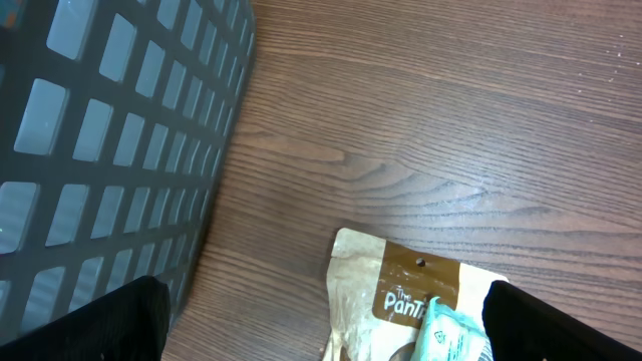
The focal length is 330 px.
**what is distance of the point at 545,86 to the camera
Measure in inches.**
About 11.4 inches from the camera.

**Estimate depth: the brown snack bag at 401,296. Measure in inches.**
Approximately 10.4 inches.

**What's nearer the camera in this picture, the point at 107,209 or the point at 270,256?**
The point at 107,209, it seems.

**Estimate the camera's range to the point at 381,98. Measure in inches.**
I'd say 12.1 inches.

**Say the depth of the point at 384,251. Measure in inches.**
Estimated at 11.1 inches.

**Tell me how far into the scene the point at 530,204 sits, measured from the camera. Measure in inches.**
Somewhere near 11.2 inches.

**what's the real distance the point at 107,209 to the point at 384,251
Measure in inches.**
I'd say 8.2 inches.

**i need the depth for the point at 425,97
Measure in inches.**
11.9 inches, roughly.

